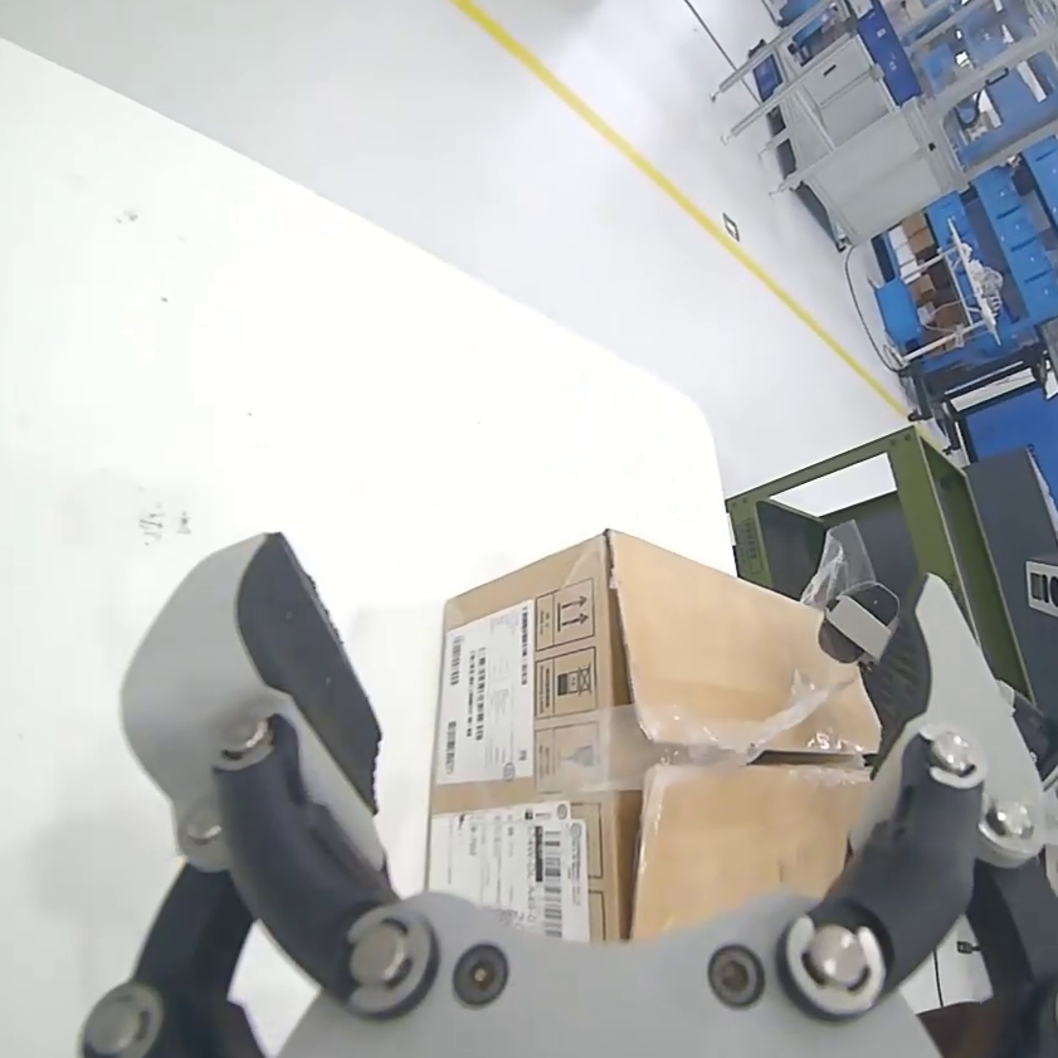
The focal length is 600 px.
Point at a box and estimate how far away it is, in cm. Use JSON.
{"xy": [613, 658], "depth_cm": 30.3}
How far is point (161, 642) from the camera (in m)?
0.078
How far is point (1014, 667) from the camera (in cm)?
110.1
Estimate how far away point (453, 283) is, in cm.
52.6
